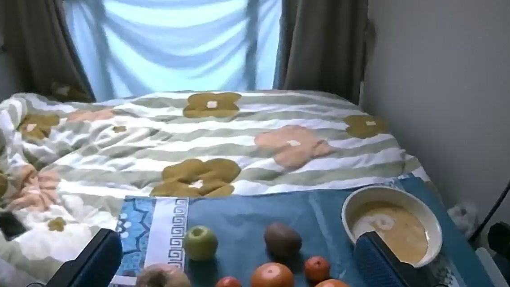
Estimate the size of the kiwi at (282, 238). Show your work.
Physical size: about 4.9 cm
Edge pixels: (274, 255), (289, 226)
Size in the image = sqrt((289 - 274)^2 + (255 - 226)^2) = 33 px
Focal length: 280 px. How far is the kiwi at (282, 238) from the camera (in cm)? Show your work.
Distance from the camera = focal length * physical size / size in the image = 280 * 4.9 / 33 = 41.6 cm
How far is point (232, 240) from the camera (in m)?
0.431
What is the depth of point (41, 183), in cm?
80.2
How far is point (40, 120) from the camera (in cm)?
104.1
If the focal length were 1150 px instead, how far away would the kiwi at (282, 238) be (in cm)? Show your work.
Distance from the camera = focal length * physical size / size in the image = 1150 * 4.9 / 33 = 170.8 cm
